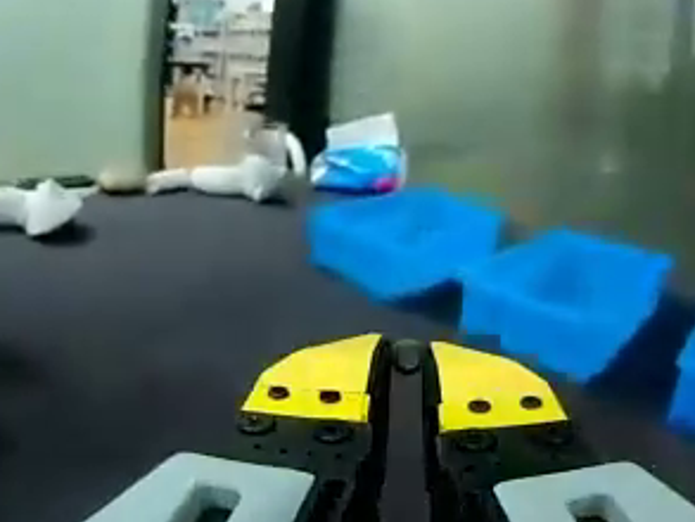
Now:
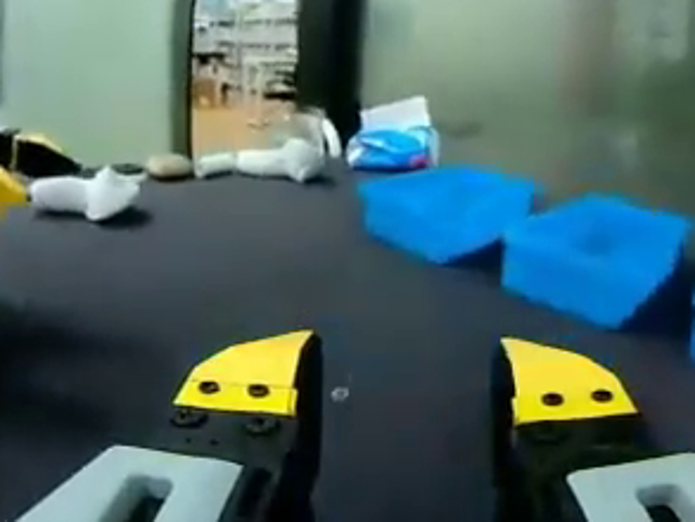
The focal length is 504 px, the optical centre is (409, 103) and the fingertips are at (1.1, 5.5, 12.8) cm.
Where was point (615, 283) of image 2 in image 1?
[587, 331]
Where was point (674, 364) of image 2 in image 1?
[652, 422]
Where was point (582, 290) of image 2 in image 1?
[549, 338]
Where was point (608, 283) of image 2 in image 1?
[579, 331]
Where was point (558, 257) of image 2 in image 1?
[524, 300]
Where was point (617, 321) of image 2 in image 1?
[588, 374]
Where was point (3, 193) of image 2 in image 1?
out of view
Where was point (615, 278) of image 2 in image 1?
[587, 326]
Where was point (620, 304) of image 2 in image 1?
[591, 355]
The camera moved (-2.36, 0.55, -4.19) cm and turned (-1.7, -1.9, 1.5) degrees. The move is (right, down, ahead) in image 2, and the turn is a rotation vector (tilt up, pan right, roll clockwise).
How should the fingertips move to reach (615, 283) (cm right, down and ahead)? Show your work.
In image 1: (587, 331)
Lens distortion: too large to triangulate
Estimated depth ≈ 32.6 cm
Right of the camera ≈ 14.8 cm
Down from the camera ≈ 13.0 cm
Offset = (right, down, depth) − fingertips = (14.8, 13.0, 32.6) − (1.1, 5.5, 12.8) = (13.7, 7.5, 19.8) cm
Between the fingers? no
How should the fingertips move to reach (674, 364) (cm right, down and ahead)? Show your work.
In image 1: (652, 422)
Lens distortion: too large to triangulate
Estimated depth ≈ 27.4 cm
Right of the camera ≈ 18.0 cm
Down from the camera ≈ 17.7 cm
Offset = (right, down, depth) − fingertips = (18.0, 17.7, 27.4) − (1.1, 5.5, 12.8) = (16.9, 12.2, 14.6) cm
Between the fingers? no
